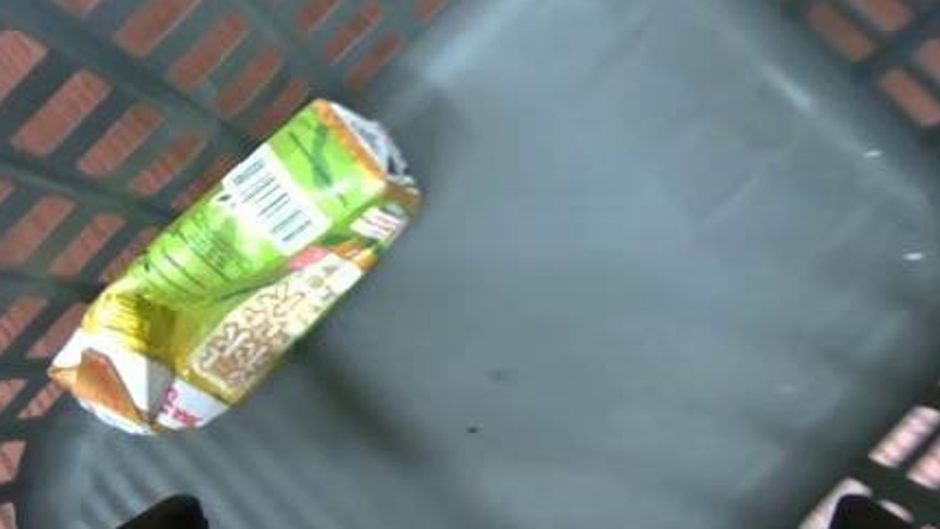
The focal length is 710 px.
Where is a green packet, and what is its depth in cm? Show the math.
Pixel: (230, 285)
Edges: (100, 418), (386, 132)
Apparent span = √((386 - 100)² + (418 - 132)²) = 404 px
Actual span ≈ 13.9 cm
Depth = focal length × actual span / apparent span = 710 × 13.9 / 404 = 24.4 cm
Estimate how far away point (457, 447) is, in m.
0.282
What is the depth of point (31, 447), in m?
0.277
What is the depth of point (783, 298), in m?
0.275
